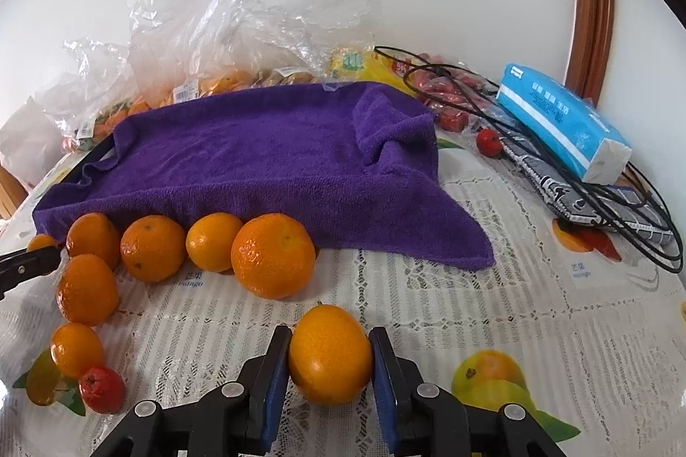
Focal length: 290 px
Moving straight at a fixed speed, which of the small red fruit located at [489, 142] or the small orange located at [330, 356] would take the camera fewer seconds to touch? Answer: the small orange
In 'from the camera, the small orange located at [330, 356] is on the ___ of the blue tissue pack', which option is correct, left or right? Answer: left
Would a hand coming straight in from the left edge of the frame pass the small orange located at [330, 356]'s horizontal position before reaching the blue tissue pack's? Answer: yes
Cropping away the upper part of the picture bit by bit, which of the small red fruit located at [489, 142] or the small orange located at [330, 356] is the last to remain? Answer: the small orange
